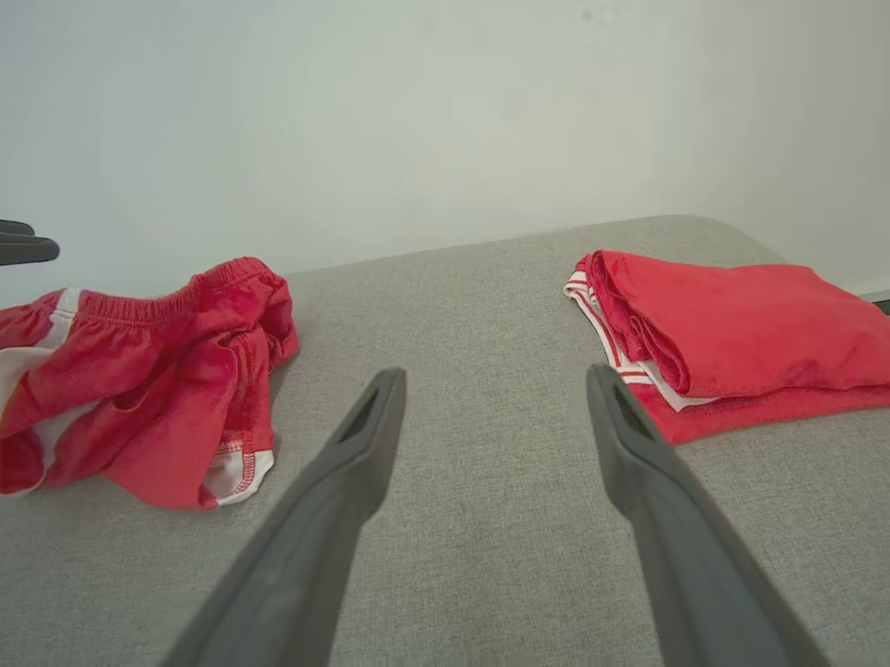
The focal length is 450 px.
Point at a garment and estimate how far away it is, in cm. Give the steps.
Pixel: (151, 371)
Opposite edges: (91, 290), (126, 490)
Apparent size = √((126 - 91)² + (490 - 290)²) = 203 px
Real size ≈ 11.6 cm
Distance = focal length × real size / apparent size = 450 × 11.6 / 203 = 25.7 cm
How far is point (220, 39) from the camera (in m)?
0.49
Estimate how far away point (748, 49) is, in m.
0.57
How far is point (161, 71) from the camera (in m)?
0.51
